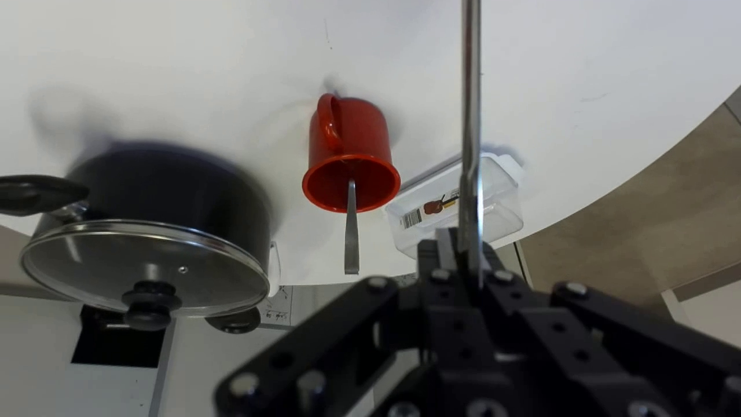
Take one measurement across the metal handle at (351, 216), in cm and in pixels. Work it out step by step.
Actual size ≈ 9.2 cm
Edges: (351, 182), (351, 274)
Size in the image = 274 - 182 = 92 px
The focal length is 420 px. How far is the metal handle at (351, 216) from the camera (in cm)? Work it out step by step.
Depth = focal length · actual size / size in the image = 420 · 9.2 / 92 = 42.0 cm
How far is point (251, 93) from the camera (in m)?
0.392
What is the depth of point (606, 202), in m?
2.038
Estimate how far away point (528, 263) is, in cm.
254.8
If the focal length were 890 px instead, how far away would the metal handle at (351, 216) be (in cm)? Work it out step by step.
Depth = focal length · actual size / size in the image = 890 · 9.2 / 92 = 89.0 cm
